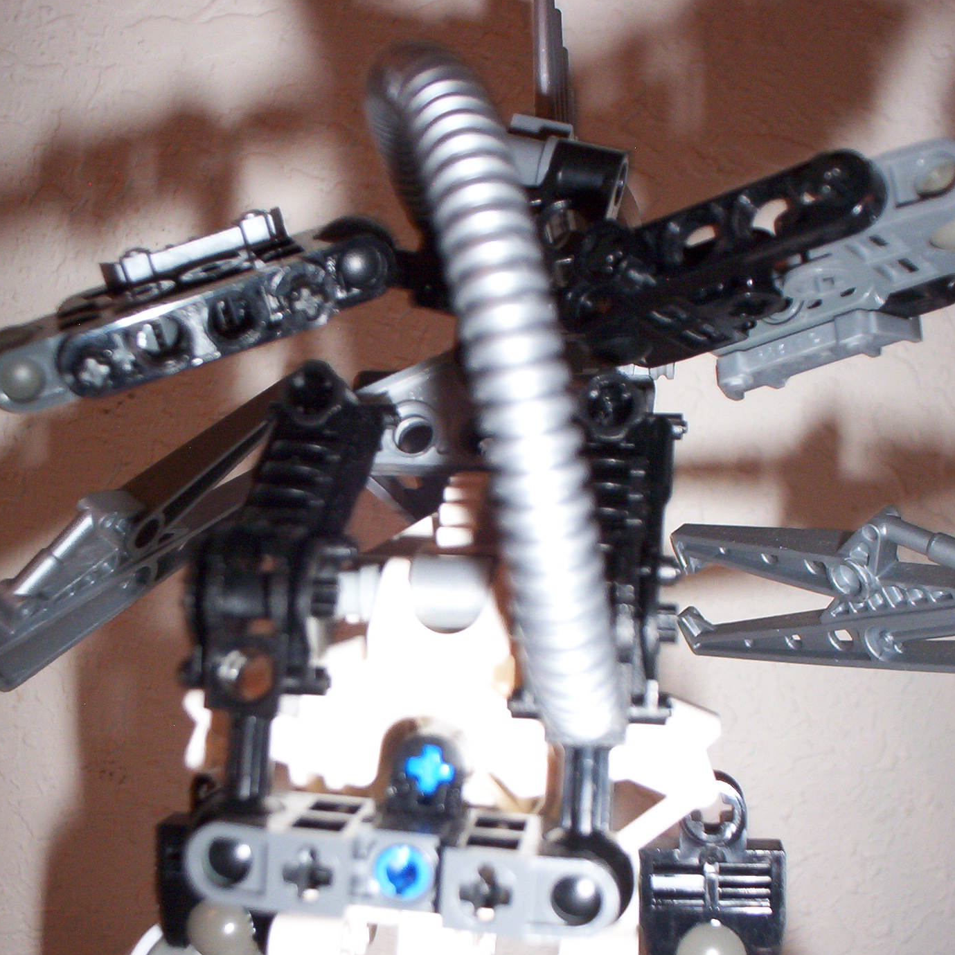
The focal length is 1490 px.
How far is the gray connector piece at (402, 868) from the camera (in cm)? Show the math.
Opposite edges: (186, 846), (618, 885)
Actual size ≈ 4.1 cm
Size in pixels = √((618 - 186)² + (885 - 846)²) = 434 px
Depth = focal length × actual size / size in pixels = 1490 × 4.1 / 434 = 14.1 cm
